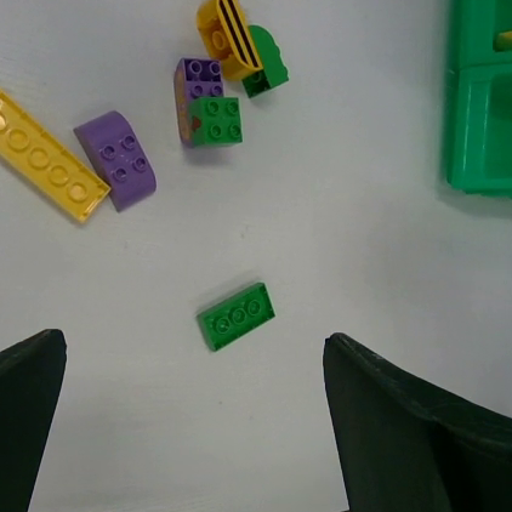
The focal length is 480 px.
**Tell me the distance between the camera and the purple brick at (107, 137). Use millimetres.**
310 mm

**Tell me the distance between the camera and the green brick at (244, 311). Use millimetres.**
381 mm

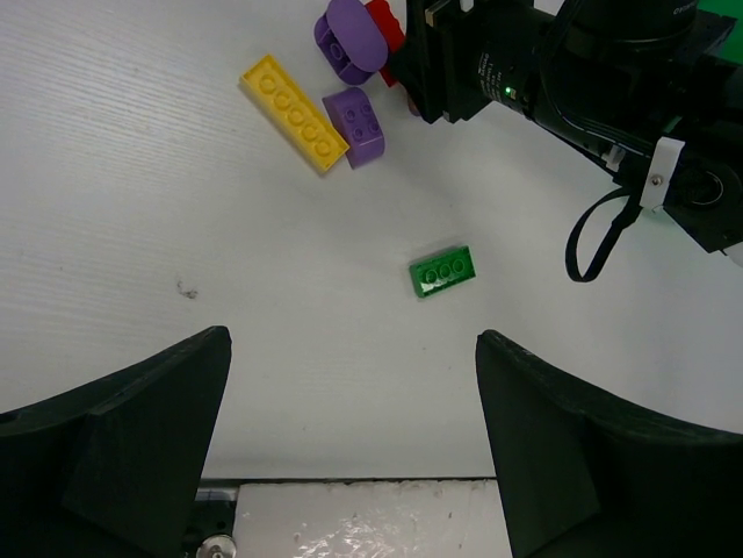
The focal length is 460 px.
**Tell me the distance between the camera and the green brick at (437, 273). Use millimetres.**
414 mm

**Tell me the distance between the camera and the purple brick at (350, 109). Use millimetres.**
365 mm

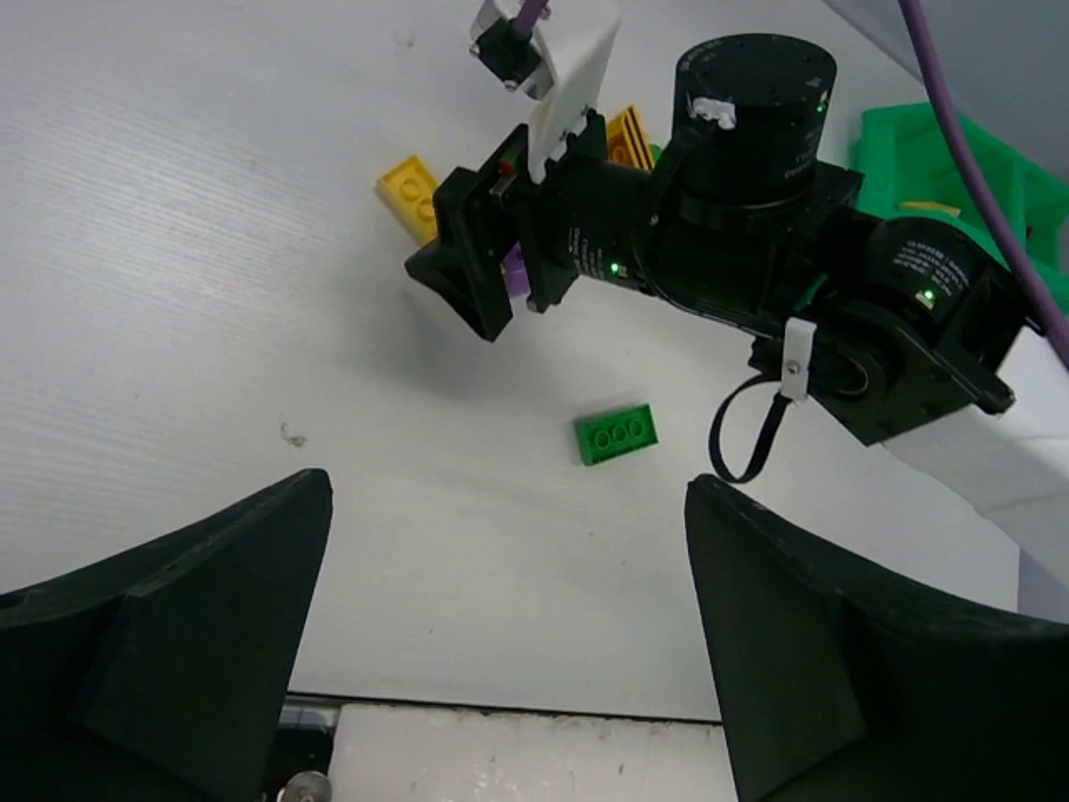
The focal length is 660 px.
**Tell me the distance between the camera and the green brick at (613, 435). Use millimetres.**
467 mm

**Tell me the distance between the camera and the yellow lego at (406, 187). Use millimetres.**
414 mm

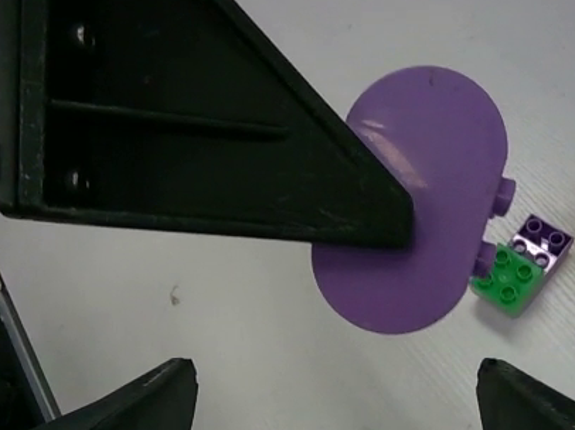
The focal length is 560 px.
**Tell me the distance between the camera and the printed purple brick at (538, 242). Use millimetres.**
348 mm

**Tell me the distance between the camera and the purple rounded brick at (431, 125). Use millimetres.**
128 mm

